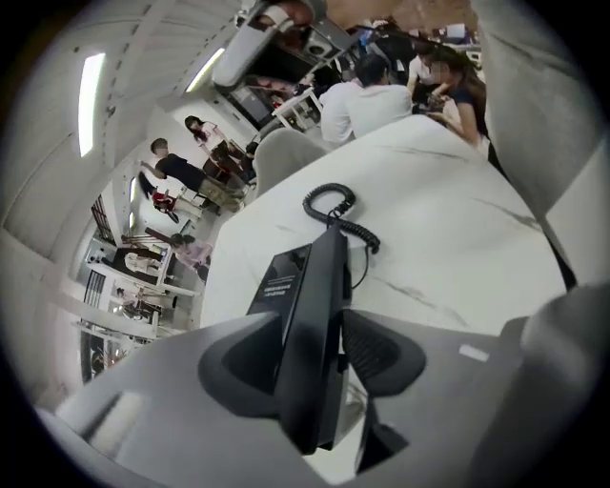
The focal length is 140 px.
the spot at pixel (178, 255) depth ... 1402 mm
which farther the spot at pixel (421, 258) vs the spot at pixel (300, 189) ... the spot at pixel (300, 189)
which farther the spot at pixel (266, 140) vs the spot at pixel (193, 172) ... the spot at pixel (193, 172)
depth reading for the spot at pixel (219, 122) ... 2778 mm
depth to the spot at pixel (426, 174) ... 166 mm
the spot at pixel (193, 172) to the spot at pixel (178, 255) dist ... 1414 mm
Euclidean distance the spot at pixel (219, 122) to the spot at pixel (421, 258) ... 4834 mm
